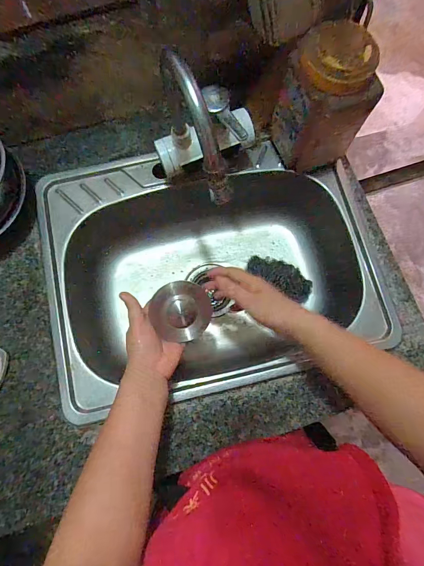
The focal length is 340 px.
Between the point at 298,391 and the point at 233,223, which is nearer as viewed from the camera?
the point at 298,391

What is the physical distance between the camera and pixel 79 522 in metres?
0.32

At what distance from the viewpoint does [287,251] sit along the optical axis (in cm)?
71.2

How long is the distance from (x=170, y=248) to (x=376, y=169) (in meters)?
1.29

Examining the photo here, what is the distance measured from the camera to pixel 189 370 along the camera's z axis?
0.64 m

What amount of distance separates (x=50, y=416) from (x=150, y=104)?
0.54 meters

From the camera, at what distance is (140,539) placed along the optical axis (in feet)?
1.07

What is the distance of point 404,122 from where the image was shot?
1751 millimetres

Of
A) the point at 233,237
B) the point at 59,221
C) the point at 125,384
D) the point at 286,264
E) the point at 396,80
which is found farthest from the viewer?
the point at 396,80

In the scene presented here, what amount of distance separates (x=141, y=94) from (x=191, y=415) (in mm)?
536

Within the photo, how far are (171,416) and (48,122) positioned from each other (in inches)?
20.91

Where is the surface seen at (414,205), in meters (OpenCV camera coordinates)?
(0.951, -0.363, 1.578)

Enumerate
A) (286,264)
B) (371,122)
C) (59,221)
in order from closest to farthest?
(59,221), (286,264), (371,122)

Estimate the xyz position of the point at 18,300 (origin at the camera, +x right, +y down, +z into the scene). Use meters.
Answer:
(-0.315, 0.029, 0.547)

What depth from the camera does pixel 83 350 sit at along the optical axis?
630 millimetres

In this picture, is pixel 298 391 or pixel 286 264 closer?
pixel 298 391

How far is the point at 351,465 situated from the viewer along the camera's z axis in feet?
0.89

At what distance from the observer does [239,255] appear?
2.430 ft

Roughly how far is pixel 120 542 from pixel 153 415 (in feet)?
0.40

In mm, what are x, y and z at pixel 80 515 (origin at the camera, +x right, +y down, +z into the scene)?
(-127, 224, 325)

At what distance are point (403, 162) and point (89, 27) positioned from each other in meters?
1.58

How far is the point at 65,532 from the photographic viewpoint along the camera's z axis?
31.6 centimetres

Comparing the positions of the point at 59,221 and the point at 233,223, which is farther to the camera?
the point at 233,223
